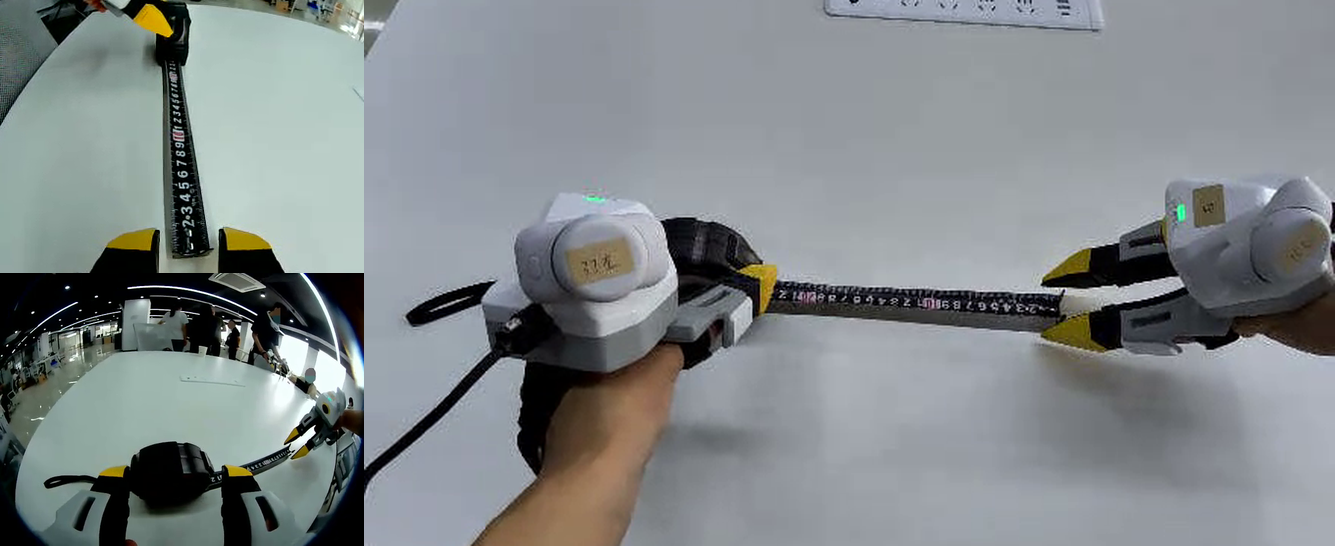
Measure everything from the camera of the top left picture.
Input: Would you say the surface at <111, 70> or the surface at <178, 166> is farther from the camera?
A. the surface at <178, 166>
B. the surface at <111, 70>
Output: B.
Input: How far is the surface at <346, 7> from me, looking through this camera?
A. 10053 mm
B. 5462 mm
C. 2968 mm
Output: C.
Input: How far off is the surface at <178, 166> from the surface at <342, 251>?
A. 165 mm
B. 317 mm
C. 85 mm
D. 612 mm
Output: A.
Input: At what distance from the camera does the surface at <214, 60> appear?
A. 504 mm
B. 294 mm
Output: B.
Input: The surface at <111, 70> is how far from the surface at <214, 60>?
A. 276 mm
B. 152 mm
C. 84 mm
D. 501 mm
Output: B.
